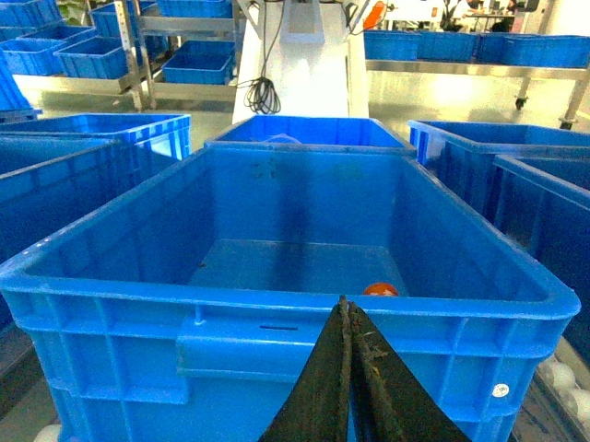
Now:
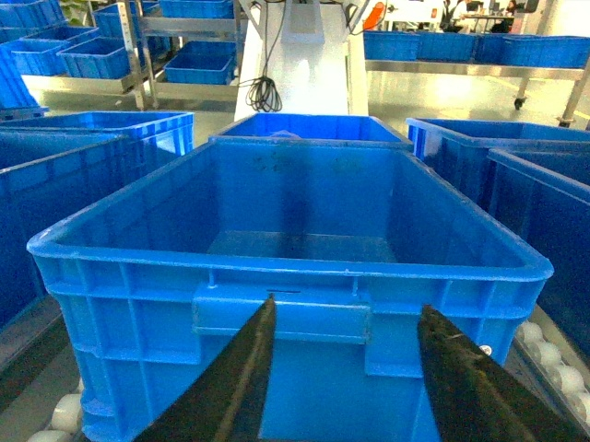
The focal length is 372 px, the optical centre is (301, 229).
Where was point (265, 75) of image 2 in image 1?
[263, 75]
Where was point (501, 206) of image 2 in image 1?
[509, 215]
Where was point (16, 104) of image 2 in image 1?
[8, 106]
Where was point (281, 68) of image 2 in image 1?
[280, 68]
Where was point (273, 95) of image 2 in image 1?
[271, 96]
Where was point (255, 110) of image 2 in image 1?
[254, 112]
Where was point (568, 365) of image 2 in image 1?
[583, 388]
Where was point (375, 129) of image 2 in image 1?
[376, 132]
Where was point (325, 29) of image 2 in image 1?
[325, 28]
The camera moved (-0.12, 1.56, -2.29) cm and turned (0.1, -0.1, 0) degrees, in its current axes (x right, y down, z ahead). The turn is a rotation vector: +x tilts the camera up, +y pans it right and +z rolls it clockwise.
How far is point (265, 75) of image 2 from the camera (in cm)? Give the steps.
In image 1: (263, 75)
Lens distortion: small
Corrected for the turn = (263, 75) rotated by (-0.1, 0.1, 0) degrees = (264, 76)
Parallax in x = 264 - 265 = -1 px, too small to triangulate
Depth by eye ~ 125.9 cm
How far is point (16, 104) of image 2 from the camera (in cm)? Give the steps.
In image 1: (8, 106)
Lens distortion: small
Corrected for the turn = (8, 106) rotated by (-0.1, 0.1, 0) degrees = (9, 107)
Parallax in x = 9 - 16 = -7 px, too small to triangulate
Depth by eye ~ 96.8 cm
